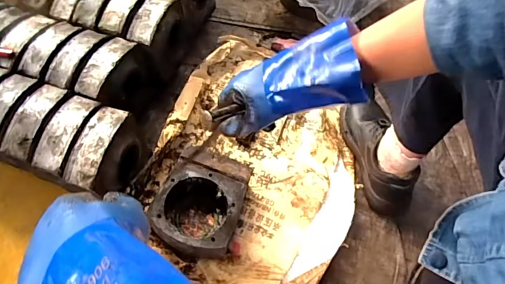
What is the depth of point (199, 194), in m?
0.632
